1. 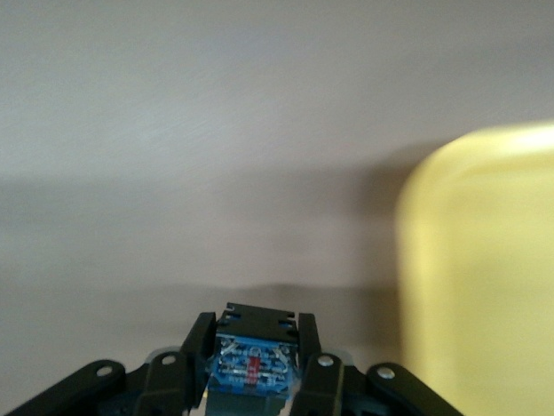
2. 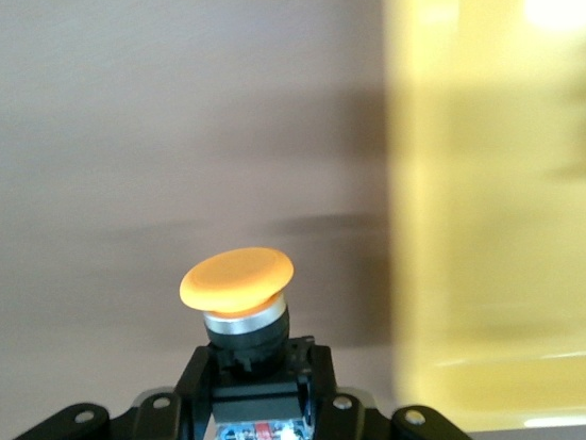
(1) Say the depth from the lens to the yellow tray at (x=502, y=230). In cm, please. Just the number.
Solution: 21.4
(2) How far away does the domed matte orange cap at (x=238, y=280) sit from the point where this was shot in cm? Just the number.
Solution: 13.0
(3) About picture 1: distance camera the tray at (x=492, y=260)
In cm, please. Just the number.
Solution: 18.6
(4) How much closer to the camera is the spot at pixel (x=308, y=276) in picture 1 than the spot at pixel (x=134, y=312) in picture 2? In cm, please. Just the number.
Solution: 3.9
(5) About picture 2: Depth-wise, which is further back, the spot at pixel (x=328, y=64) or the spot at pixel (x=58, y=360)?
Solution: spot at pixel (x=58, y=360)
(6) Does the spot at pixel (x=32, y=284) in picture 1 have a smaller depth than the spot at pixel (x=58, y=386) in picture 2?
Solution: Yes
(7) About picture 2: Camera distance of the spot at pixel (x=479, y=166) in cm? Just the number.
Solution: 20.3
